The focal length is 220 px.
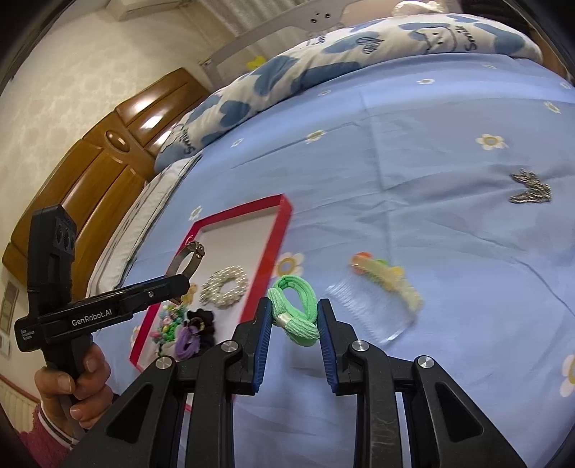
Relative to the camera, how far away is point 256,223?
33.4cm

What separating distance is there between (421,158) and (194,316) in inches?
13.86

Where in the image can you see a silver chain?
(530, 189)

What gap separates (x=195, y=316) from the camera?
243 mm

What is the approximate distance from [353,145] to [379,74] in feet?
1.422

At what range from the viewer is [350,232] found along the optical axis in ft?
0.769

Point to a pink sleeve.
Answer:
(44, 442)

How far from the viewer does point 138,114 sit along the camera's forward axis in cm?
91.6

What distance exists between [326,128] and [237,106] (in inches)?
21.45

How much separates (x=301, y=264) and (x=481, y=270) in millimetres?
183

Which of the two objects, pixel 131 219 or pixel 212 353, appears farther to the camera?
pixel 131 219

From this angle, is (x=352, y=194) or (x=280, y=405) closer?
(x=280, y=405)

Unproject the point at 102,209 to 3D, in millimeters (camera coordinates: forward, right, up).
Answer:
(769, -915, 183)

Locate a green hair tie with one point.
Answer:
[294, 312]

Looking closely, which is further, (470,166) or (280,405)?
(470,166)

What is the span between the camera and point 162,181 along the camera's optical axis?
0.719m

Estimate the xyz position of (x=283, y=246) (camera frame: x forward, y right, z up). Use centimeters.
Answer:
(27.4, -1.1, 0.1)

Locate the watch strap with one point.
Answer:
(187, 261)

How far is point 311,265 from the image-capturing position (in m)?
0.233

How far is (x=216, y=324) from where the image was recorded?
24.6 centimetres

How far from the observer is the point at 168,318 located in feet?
0.875

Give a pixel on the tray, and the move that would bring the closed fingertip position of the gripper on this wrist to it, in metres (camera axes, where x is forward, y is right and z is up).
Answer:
[284,220], offset (0.157, -0.011, 0.072)
